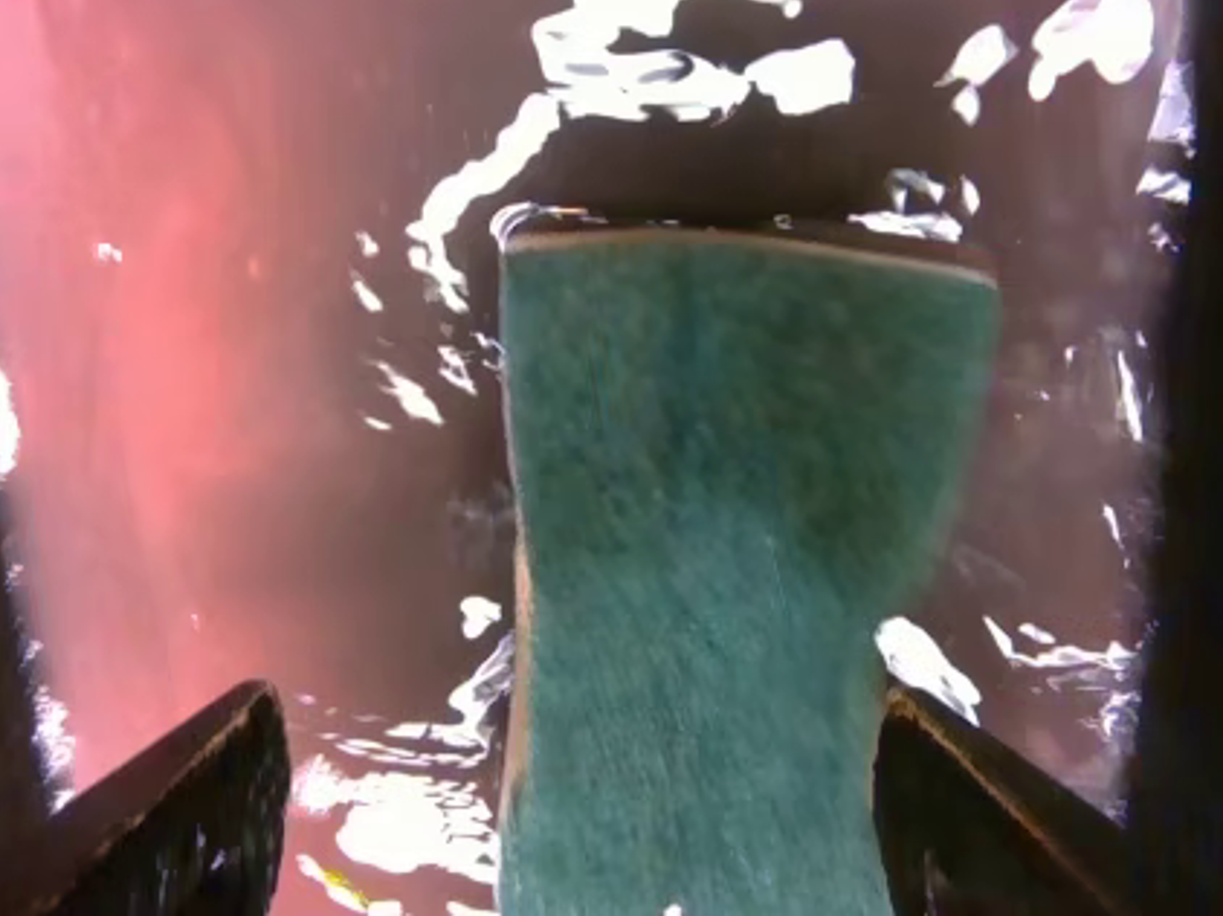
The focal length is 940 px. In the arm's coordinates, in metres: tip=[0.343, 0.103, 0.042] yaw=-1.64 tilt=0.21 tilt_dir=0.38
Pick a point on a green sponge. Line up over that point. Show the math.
Green sponge: pixel (749, 366)
Going straight down, the gripper lands at: (599, 598)
Error right in the image ≈ 0.019 m
Error up in the image ≈ 0.032 m
Image right, in the arm's axes = (cos(yaw), sin(yaw)) = (cos(-1.64), sin(-1.64)) = (-0.069, -0.998)
Image up, in the arm's axes = (-sin(yaw), cos(yaw)) = (0.998, -0.069)
Move = error right · image right + error up · image up = 0.019 · (-0.069, -0.998) + 0.032 · (0.998, -0.069) = (0.031, -0.021) m
New position = tip + move = (0.343, 0.103) + (0.031, -0.021) = (0.374, 0.082) m
Distance to move = √(0.031² + (-0.021)²) = 0.037 m
Lined up to begin with (within 0.02 m)? 0.037 ≥ 0.02, so no
